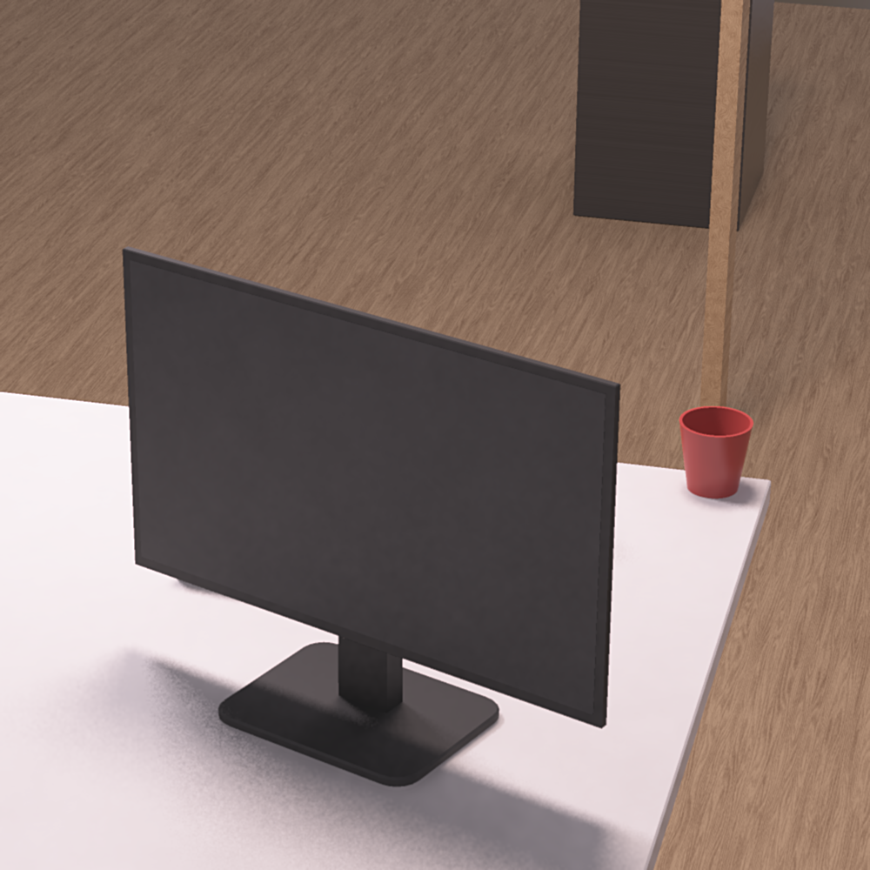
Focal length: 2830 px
Query: Estimate the true distance between point [339, 295] and the cup at [714, 449]. No need to be exact.
Result: 255 centimeters
Query: Estimate the true distance between point [197, 304] and the monitor at [373, 511]. No need to be exact.
Result: 25 centimeters
Query: Estimate the true distance between point [450, 545] and point [413, 607]. No need to be exact.
Result: 8 centimeters
Query: Estimate the true distance between point [739, 491] and point [394, 588]. No need to be exact.
Result: 63 centimeters
